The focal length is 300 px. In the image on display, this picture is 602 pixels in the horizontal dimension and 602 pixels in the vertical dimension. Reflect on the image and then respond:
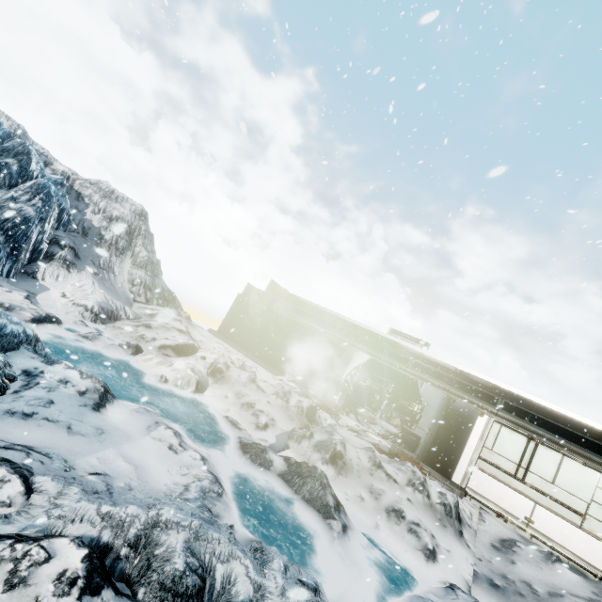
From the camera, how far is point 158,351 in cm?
1065

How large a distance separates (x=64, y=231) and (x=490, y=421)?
19.5 m

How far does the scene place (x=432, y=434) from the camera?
11555mm

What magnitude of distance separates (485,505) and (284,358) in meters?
9.81

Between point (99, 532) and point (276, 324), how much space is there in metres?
13.8

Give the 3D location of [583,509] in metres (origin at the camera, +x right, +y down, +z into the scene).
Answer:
(8.55, 6.31, 9.11)

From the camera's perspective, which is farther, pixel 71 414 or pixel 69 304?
pixel 69 304

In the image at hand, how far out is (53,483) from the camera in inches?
131

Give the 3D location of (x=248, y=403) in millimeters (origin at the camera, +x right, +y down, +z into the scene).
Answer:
(-1652, 3259, 9523)

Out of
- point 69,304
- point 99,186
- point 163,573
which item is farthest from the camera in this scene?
point 99,186

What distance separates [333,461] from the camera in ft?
27.0

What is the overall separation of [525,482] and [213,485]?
34.3 feet

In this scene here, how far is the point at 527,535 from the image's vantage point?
31.0 feet

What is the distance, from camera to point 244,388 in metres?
10.5

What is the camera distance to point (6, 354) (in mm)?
5508

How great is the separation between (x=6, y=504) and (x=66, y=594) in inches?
46.5

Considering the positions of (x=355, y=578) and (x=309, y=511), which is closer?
(x=355, y=578)

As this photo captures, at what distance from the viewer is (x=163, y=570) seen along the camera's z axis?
2.90 metres

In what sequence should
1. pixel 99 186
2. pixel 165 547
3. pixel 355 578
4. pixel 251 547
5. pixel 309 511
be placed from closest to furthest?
pixel 165 547 → pixel 251 547 → pixel 355 578 → pixel 309 511 → pixel 99 186

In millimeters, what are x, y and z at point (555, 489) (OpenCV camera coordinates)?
(8057, 5972, 9531)

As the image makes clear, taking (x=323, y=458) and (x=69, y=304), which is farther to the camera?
(x=69, y=304)

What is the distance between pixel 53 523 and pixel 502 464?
1240 cm

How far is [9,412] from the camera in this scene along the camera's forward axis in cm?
433
